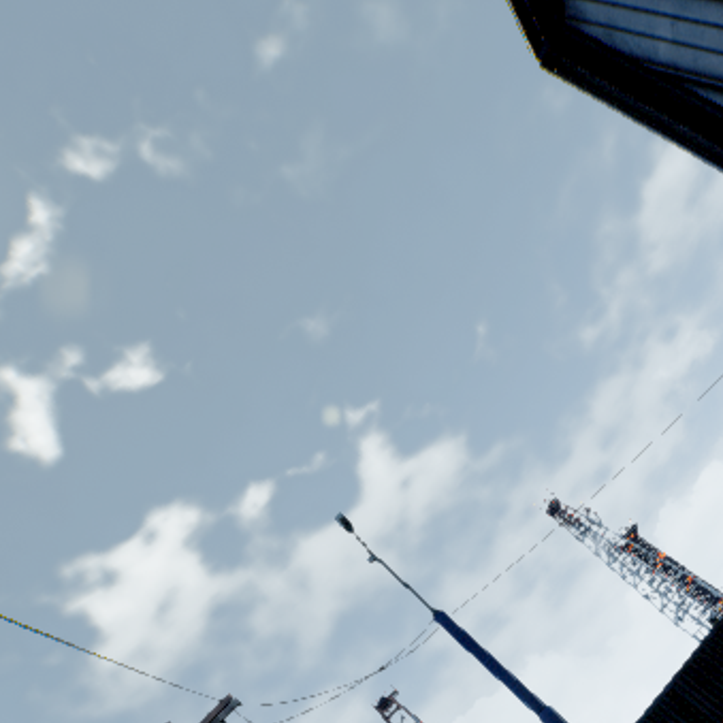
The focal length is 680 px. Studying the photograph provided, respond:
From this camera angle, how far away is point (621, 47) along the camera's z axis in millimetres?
11844

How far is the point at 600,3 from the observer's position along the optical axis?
11.7 metres

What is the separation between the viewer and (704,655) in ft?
81.2

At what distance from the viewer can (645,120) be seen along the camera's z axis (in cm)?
1181

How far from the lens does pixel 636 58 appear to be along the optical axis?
11.7 m

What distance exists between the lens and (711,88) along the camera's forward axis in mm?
10876

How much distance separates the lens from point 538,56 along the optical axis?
12.9 m

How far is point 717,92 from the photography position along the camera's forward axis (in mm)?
10827
